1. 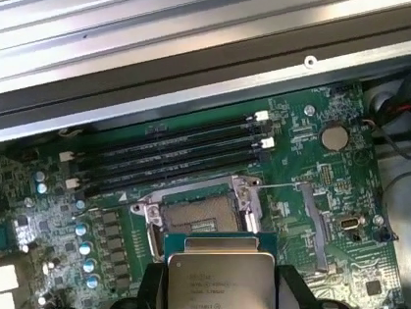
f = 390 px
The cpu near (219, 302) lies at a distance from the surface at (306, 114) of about 0.200 m.
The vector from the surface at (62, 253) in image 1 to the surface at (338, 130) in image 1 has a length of 0.236 m.
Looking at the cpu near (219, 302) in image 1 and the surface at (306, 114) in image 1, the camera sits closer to the cpu near (219, 302) in image 1.
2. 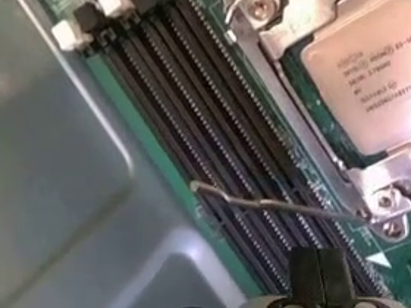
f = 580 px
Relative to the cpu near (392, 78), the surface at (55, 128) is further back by 0.029 m.
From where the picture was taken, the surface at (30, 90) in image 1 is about 0.147 m away.
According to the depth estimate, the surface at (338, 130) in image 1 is 0.299 m from the camera.
